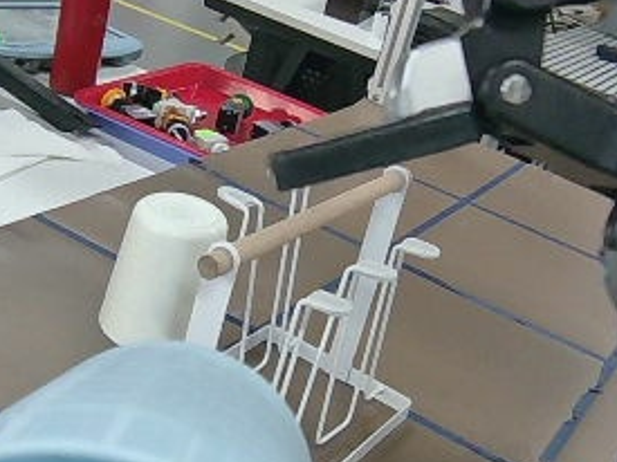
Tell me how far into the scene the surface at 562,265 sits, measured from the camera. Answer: 1.132 meters
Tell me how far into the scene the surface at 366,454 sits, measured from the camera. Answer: 0.724 meters
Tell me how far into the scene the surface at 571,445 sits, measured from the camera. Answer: 0.809 meters
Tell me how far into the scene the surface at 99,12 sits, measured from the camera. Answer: 1.379 meters
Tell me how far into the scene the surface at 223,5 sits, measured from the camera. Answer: 2.249 meters
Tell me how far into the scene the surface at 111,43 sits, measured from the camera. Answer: 1.556 meters
